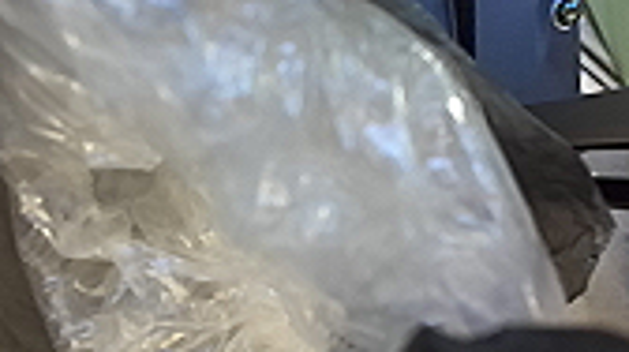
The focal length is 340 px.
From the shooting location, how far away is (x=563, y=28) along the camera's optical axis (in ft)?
1.811

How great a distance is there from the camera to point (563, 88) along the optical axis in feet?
1.891

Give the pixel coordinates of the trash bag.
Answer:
(308, 196)

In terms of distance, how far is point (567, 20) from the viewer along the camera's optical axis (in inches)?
21.54

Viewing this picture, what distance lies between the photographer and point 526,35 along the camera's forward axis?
52.2 centimetres

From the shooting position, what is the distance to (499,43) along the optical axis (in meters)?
0.505

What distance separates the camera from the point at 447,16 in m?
0.491

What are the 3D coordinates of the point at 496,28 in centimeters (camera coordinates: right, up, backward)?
(26.8, 21.9, -50.0)

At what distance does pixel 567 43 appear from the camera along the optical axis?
565 millimetres

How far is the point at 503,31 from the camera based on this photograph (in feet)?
1.660

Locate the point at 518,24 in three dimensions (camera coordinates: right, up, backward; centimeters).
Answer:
(30.9, 23.0, -51.4)
